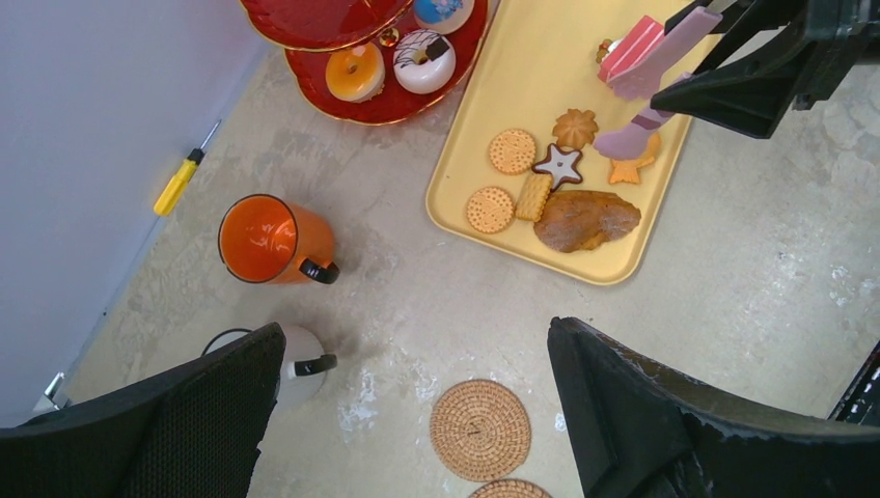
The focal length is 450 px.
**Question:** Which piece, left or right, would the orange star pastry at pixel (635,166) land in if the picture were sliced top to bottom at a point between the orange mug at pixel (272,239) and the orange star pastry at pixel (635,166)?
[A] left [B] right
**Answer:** B

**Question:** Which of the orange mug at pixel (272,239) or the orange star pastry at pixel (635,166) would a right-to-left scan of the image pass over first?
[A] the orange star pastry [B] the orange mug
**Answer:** A

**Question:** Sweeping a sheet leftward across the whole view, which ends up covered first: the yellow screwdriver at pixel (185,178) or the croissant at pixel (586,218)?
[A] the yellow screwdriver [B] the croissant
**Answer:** B

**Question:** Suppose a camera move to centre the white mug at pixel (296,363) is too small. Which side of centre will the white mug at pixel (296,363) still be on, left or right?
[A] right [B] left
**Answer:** B

